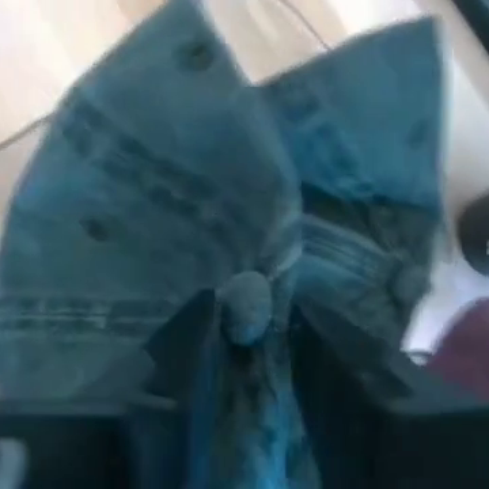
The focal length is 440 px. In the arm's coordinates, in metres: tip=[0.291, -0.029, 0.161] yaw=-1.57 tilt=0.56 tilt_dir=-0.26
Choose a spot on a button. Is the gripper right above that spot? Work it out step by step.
Button: pixel (245, 306)
Spot straight below the gripper: (258, 319)
Offset right in the image ≈ -0.006 m
Offset up in the image ≈ 0.003 m
Image right, in the arm's axes = (cos(yaw), sin(yaw)) = (cos(-1.57), sin(-1.57)) = (0.001, -1.000)
Image up, in the arm's axes = (-sin(yaw), cos(yaw)) = (1.000, 0.001)
Move = offset right × image right + offset up × image up = -0.006 × (0.001, -1.000) + 0.003 × (1.000, 0.001) = (0.003, 0.006) m
New position = tip + move = (0.291, -0.029) + (0.003, 0.006) = (0.294, -0.023) m
Length of the move = √(0.003² + 0.006²) = 0.007 m
Lined up (within 0.02 m)? 0.007 < 0.02, so yes
